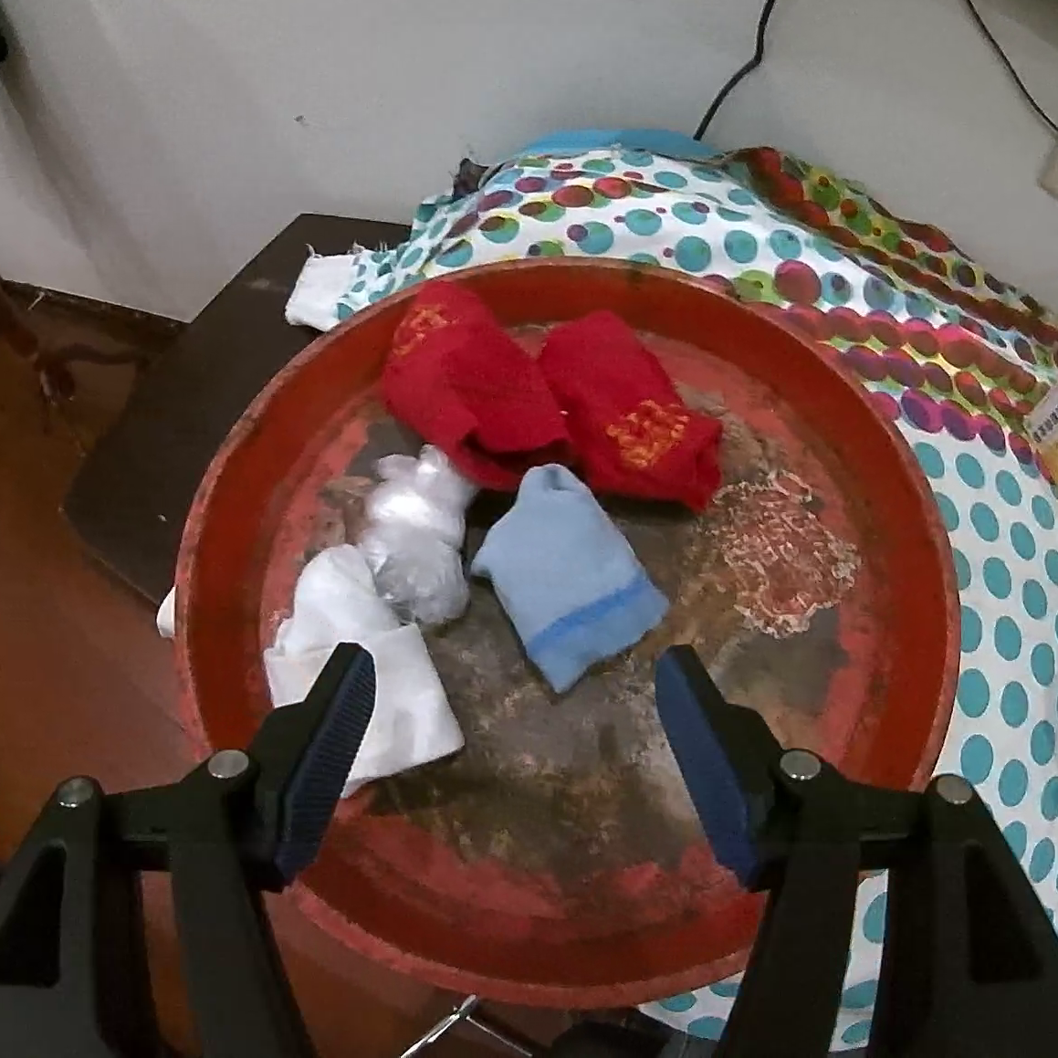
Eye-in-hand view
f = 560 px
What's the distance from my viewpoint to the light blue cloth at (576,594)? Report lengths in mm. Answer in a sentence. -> Seen from the camera, the light blue cloth at (576,594) lies at a depth of 189 millimetres.
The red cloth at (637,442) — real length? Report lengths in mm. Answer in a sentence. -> Tip to tip, the red cloth at (637,442) measures about 100 millimetres.
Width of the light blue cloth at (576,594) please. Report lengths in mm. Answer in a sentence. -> Measured across, the light blue cloth at (576,594) comes to 50 millimetres.
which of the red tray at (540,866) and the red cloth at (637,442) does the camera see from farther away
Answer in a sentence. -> Between the red tray at (540,866) and the red cloth at (637,442), the object deeper in the scene is the red cloth.
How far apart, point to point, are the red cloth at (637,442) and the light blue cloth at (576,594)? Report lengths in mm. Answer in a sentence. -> Measured in 3D, the distance from the red cloth at (637,442) to the light blue cloth at (576,594) is 68 millimetres.
